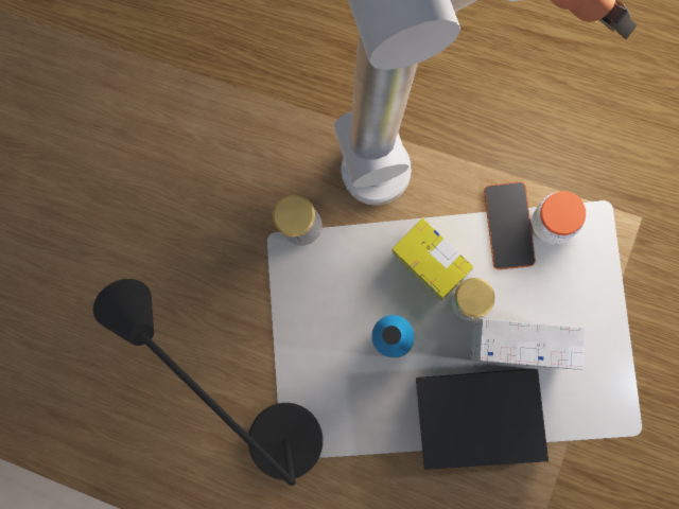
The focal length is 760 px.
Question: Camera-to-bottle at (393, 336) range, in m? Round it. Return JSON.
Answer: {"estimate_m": 1.2}

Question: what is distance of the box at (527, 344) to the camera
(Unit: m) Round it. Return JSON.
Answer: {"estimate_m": 1.2}

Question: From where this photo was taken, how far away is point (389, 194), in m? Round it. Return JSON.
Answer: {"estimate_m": 1.4}

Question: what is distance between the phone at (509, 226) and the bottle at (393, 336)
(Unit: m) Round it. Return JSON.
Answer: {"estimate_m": 0.3}

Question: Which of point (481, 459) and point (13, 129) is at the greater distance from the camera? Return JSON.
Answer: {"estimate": "point (13, 129)"}

